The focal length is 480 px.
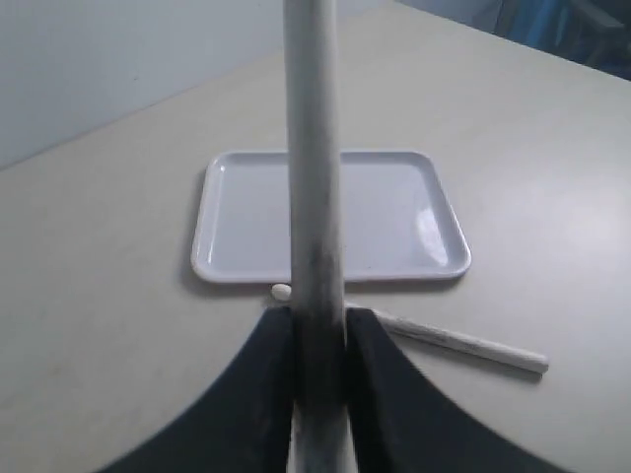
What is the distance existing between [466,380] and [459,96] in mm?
432

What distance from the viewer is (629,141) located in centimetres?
61.2

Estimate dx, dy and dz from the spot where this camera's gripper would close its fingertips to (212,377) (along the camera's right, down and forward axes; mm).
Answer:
(-78, 92, 251)

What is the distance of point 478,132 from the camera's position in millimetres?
619

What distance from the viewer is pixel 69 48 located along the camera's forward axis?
52.0 cm

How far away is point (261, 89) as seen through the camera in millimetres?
677

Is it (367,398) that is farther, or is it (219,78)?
(219,78)

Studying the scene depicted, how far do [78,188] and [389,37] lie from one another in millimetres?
546

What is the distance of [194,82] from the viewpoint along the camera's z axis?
0.665 m

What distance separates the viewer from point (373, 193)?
0.524 meters

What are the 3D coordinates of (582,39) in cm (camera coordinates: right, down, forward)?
(67.8, -44.1, 123.6)

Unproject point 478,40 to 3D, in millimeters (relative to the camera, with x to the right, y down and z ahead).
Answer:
(275, -289, 812)

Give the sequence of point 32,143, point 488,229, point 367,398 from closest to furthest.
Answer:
point 367,398
point 488,229
point 32,143

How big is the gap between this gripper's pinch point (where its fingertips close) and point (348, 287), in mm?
321

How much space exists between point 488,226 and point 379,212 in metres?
0.111

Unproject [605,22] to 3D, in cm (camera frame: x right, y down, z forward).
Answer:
(69.5, -45.8, 116.4)

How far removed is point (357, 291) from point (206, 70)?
401 mm

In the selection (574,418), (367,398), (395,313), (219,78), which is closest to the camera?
(367,398)

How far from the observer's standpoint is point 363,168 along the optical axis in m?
0.555

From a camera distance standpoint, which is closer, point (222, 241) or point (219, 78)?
point (222, 241)

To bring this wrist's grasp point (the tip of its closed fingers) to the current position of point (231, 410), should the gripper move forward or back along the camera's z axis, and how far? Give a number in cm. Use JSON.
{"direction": "back", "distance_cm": 4.5}

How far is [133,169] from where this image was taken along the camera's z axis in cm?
54.3

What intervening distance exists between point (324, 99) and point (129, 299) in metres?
0.360

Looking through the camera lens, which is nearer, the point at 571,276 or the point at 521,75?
the point at 571,276

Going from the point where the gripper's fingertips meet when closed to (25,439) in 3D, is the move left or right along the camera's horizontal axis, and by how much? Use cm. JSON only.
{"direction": "left", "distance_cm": 19.8}

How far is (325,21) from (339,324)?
0.070 meters

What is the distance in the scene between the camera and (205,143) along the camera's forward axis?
58.3cm
